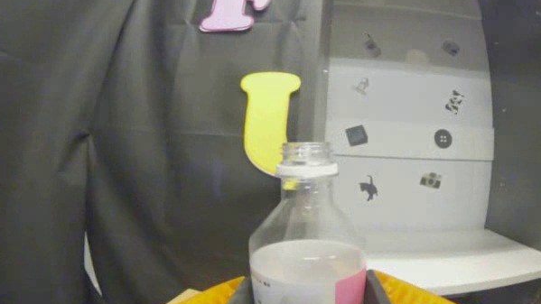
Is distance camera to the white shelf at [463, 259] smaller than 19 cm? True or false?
False
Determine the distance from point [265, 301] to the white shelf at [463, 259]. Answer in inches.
14.8 in
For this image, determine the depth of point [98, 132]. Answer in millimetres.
876 mm
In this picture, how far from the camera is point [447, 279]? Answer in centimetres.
27.9 cm
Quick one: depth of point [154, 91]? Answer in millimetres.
871 mm
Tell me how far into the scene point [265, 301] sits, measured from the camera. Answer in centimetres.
11.7 cm
